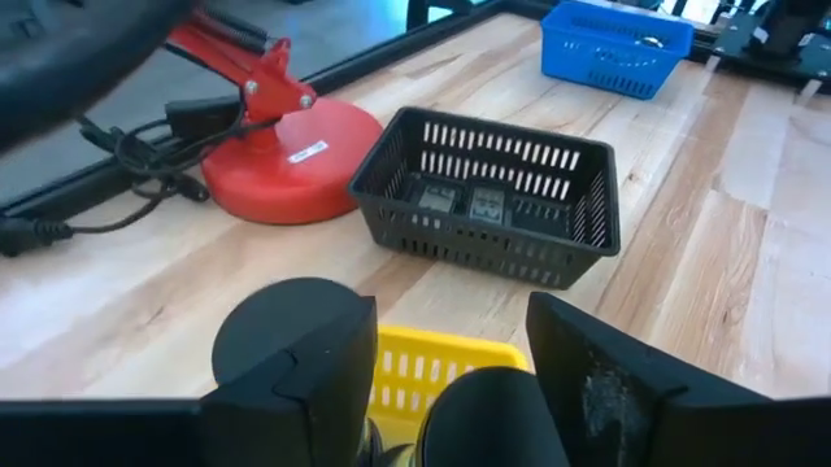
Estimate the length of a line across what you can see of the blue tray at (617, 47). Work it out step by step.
Actual span ≈ 14.6 cm
Edge pixels: (540, 29), (677, 63)
Span in pixels = sqrt((677 - 540)^2 + (63 - 29)^2) = 141 px
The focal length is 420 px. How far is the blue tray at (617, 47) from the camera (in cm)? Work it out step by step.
Depth = focal length * actual span / span in pixels = 420 * 14.6 / 141 = 43.5 cm
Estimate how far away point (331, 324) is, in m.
0.085
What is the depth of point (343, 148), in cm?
32.3
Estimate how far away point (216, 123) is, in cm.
31.3
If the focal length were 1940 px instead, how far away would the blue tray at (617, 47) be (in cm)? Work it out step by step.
Depth = focal length * actual span / span in pixels = 1940 * 14.6 / 141 = 200.9 cm
